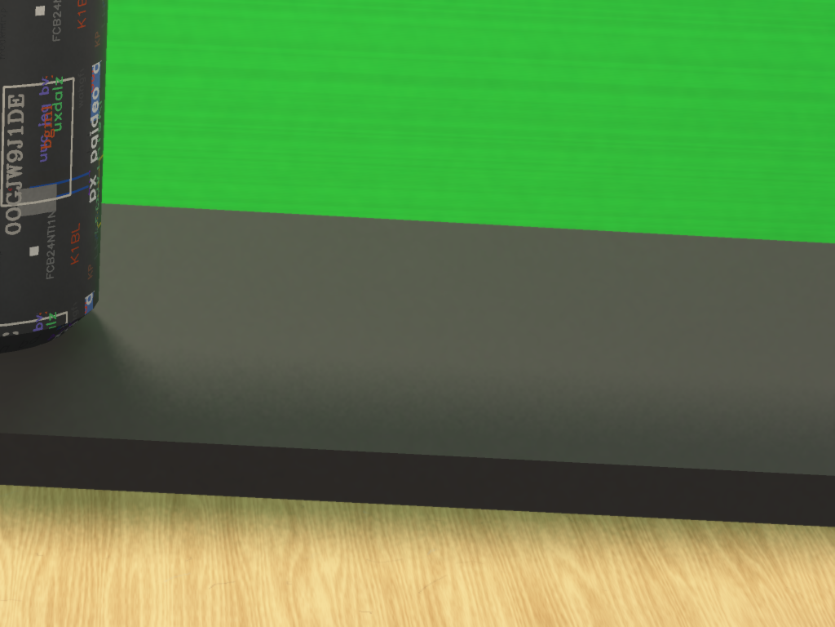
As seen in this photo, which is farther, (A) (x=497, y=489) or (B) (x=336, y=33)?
(B) (x=336, y=33)

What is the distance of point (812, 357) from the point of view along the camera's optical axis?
67.3cm

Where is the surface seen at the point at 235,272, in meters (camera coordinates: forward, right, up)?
(0.710, -0.045, 0.010)

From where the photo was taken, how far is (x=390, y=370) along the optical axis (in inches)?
25.37

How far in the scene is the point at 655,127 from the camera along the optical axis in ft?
4.43

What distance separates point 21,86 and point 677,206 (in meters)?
0.77

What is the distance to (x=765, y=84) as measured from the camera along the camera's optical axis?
1.35 meters

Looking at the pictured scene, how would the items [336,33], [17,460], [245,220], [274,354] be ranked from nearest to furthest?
[17,460] → [274,354] → [245,220] → [336,33]

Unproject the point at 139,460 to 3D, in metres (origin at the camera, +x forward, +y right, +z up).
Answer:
(0.592, -0.057, -0.030)

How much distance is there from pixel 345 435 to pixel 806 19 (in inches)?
30.77

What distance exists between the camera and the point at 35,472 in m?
0.59

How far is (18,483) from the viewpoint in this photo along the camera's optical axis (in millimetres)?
593

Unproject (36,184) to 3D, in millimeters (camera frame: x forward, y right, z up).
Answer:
(625, -82, 28)

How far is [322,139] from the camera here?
1336 mm

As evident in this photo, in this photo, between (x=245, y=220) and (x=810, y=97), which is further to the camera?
(x=810, y=97)

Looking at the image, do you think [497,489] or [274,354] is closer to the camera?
[497,489]

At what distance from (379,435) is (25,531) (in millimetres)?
702

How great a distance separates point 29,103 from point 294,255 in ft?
0.41

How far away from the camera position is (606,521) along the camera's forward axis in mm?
1338

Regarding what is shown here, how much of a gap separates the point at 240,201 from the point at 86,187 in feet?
2.31

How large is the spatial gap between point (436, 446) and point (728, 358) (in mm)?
99

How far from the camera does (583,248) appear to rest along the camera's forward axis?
751 mm

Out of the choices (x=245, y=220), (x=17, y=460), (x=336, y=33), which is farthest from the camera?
(x=336, y=33)
